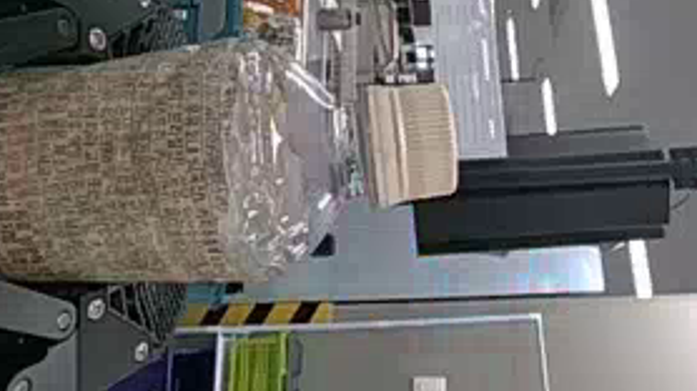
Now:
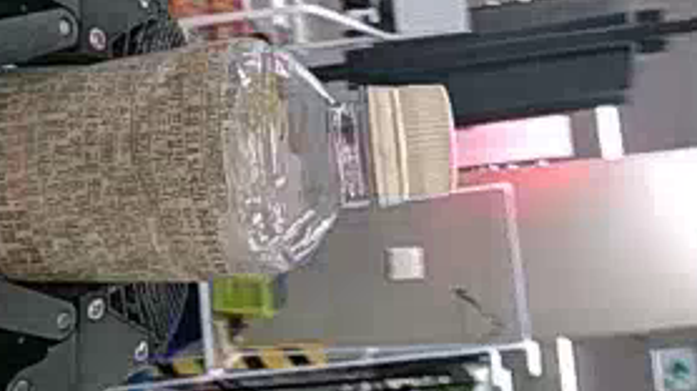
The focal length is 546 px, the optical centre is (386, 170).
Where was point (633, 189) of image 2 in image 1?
[672, 331]
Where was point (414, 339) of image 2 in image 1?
out of view
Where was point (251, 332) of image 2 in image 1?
out of view
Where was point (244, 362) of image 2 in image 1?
out of view
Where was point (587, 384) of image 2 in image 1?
out of view
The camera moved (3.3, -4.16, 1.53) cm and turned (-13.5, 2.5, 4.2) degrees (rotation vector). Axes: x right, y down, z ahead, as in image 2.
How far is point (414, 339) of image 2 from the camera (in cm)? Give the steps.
Match in image 1: out of view, so can't triangulate
Estimated depth ~ 216.5 cm
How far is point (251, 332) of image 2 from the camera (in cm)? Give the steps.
Match in image 1: out of view, so can't triangulate
Estimated depth ~ 221.7 cm
